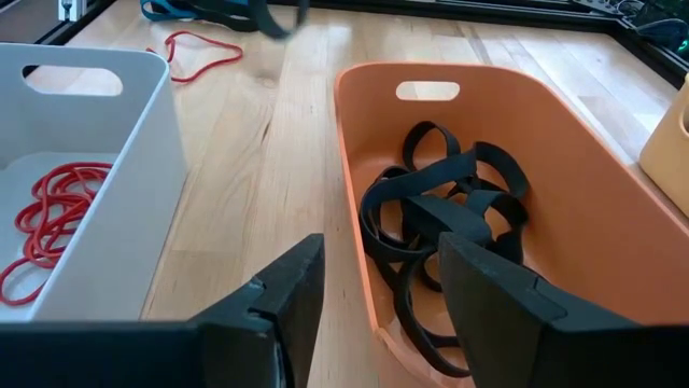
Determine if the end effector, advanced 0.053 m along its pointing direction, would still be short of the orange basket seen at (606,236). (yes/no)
yes
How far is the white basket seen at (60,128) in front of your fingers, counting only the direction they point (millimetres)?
147 mm
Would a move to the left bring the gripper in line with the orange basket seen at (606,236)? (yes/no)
no
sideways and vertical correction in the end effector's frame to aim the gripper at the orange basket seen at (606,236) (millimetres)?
130 mm right, 31 mm down
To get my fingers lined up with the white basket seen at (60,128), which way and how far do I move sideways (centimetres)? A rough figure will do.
21 cm left
